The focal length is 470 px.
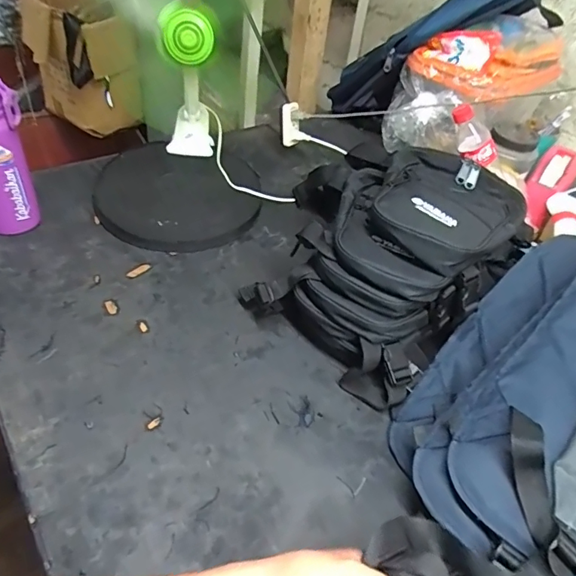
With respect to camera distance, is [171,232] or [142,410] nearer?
[142,410]

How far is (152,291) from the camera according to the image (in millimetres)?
670

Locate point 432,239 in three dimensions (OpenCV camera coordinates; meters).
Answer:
(0.170, -0.056, 0.554)

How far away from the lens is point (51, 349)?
571 mm

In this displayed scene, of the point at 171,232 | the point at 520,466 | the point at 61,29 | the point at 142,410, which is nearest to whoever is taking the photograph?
the point at 520,466

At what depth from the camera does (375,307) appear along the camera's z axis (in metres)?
0.56

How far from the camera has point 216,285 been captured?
69.1cm

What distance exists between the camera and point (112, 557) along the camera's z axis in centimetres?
42.8

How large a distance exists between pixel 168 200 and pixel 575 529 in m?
0.67

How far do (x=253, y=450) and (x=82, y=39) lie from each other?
958 millimetres

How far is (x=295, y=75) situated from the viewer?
1205 millimetres

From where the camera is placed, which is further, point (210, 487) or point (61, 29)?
point (61, 29)

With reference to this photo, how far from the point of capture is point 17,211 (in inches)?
26.97

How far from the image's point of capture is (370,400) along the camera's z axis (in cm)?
57.7

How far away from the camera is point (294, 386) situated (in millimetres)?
579

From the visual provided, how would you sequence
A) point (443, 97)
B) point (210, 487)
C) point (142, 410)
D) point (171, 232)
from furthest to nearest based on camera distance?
point (443, 97)
point (171, 232)
point (142, 410)
point (210, 487)

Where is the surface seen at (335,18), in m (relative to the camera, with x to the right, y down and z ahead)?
(0.162, -0.916, 1.589)

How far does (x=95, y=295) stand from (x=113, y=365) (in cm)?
12.2

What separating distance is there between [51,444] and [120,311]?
196mm

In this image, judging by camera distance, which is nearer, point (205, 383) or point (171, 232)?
point (205, 383)

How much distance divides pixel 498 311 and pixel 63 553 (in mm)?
561

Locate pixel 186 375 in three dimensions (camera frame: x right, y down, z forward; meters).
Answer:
(-0.123, 0.106, 0.571)

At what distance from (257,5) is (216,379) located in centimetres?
114.7
